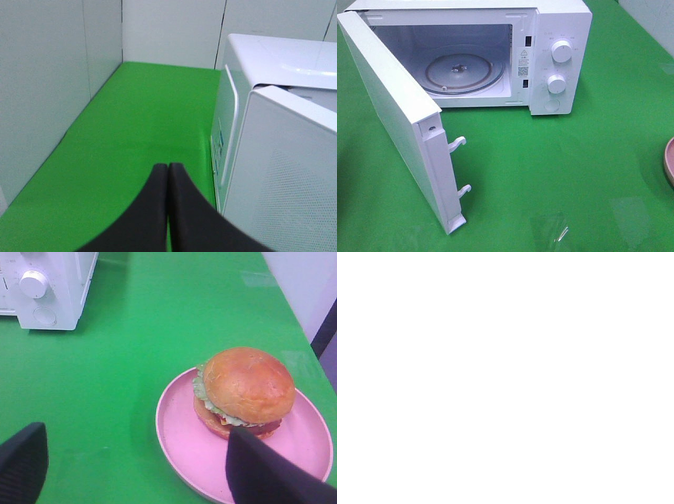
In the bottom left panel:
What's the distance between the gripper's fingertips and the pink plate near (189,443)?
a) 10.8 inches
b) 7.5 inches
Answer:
a
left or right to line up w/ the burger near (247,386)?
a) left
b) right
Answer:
b
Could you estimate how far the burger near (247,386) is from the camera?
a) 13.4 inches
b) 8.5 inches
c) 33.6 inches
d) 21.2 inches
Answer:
a
